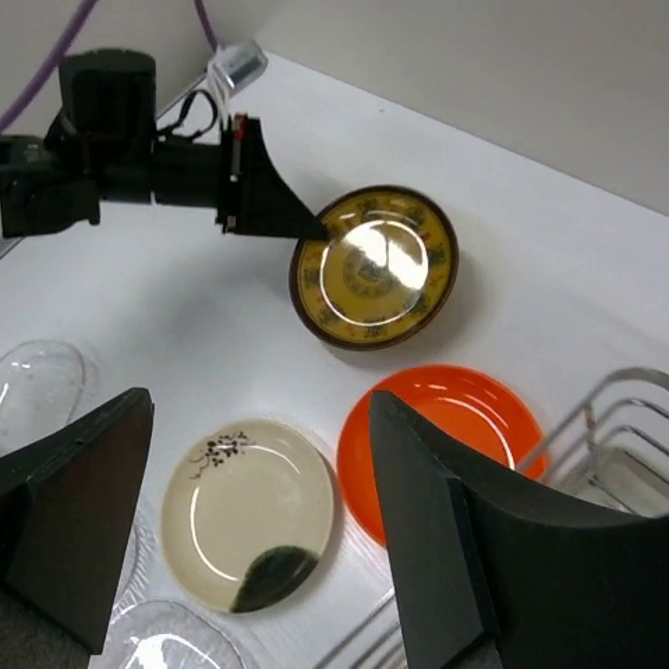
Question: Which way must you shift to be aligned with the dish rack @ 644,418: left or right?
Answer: right

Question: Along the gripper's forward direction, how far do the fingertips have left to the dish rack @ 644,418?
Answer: 12.1cm

